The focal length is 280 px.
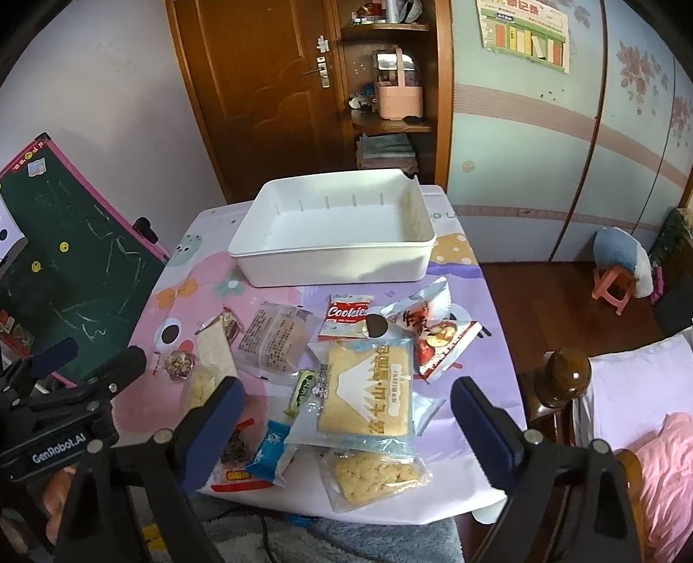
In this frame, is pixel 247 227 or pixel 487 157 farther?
pixel 487 157

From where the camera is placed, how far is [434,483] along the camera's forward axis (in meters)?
0.226

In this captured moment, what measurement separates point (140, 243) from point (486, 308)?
0.912 meters

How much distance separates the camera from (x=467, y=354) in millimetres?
330

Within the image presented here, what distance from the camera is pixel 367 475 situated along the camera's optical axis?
0.726 feet

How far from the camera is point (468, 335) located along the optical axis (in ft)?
1.004

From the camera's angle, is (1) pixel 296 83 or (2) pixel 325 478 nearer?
(2) pixel 325 478

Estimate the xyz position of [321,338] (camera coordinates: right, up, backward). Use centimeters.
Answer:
(-3.4, -7.8, -37.0)

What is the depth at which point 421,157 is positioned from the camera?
1119 mm

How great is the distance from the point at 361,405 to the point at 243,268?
27.9 cm

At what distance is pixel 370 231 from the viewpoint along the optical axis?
52.8cm

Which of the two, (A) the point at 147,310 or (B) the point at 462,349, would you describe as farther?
(A) the point at 147,310

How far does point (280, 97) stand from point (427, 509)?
1.724 m

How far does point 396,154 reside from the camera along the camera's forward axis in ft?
3.990

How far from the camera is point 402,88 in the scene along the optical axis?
0.857 meters

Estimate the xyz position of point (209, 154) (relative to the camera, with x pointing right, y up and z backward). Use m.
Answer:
(-0.873, 0.834, -1.467)

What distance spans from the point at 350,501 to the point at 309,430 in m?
0.088

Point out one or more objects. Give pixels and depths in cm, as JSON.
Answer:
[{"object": "big bread pack", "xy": [367, 392], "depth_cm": 27.1}]
